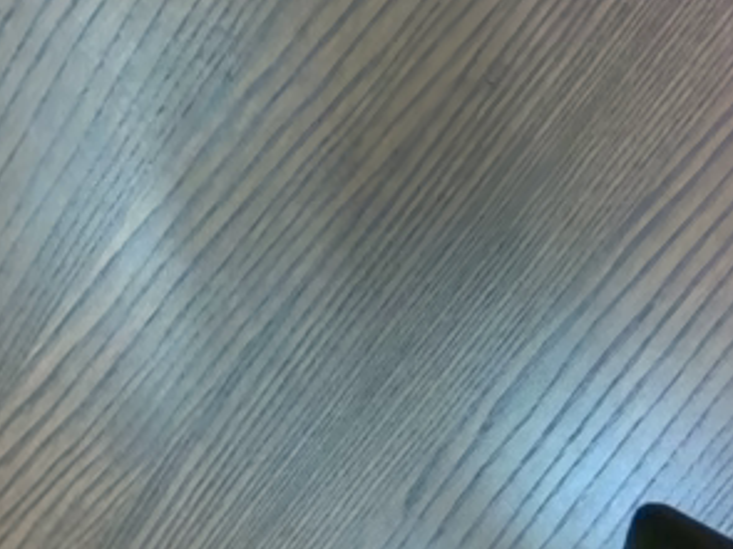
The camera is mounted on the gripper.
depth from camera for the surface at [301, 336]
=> 33.9 cm
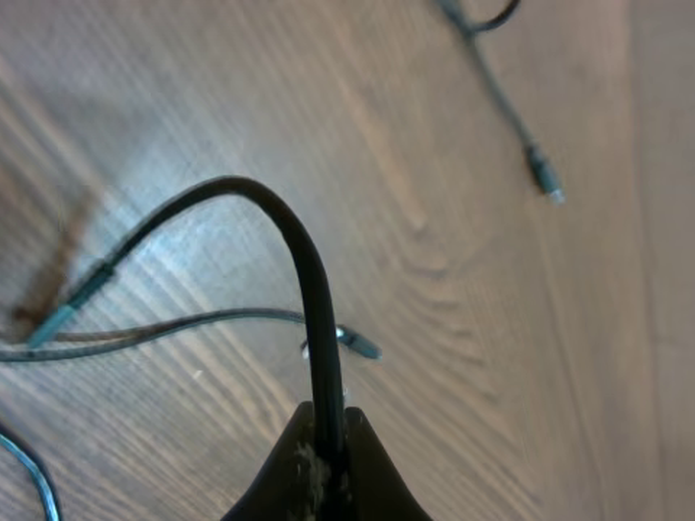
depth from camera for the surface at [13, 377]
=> 15.8 cm
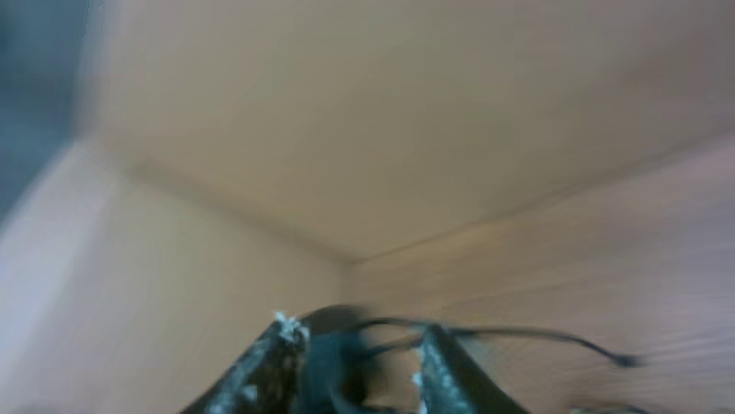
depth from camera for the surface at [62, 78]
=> 283.1 cm
